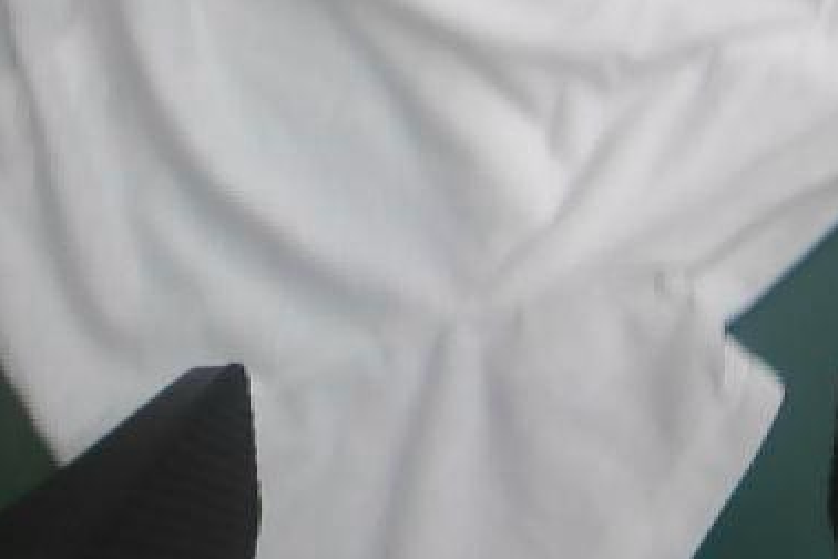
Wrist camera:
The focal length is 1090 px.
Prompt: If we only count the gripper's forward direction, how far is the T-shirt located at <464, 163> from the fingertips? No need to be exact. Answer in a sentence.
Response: For the fingertips to be even with the T-shirt located at <464, 163>, the arm must advance 29cm.

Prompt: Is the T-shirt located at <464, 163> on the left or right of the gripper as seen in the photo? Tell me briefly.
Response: The T-shirt located at <464, 163> lies to the gripper's left.

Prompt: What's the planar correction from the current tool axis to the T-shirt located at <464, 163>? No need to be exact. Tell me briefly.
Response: Go 3cm to the left and 8cm down.

